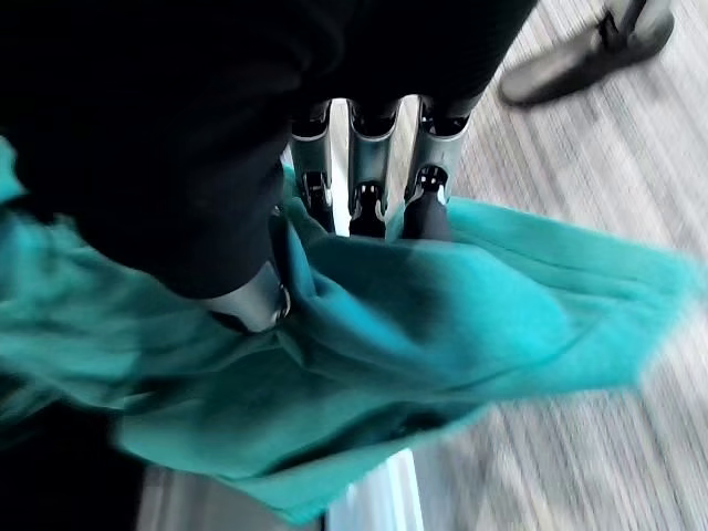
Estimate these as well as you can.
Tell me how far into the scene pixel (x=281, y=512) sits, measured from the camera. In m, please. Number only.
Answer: 0.103
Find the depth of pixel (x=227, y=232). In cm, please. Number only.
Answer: 6.7
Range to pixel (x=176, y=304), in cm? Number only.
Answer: 12.0
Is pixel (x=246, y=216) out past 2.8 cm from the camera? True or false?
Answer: True.
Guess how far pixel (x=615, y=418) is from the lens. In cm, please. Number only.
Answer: 31.1
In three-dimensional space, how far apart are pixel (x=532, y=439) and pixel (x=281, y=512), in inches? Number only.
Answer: 12.0
